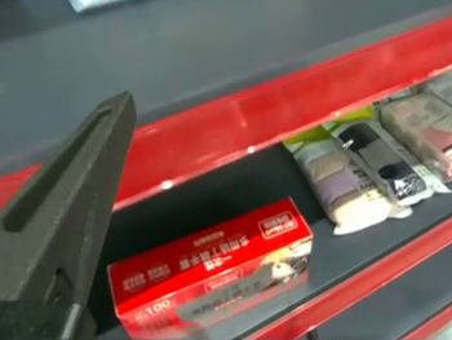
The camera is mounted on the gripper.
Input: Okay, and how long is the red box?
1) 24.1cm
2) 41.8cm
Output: 1
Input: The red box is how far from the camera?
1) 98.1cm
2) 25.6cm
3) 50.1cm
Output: 3
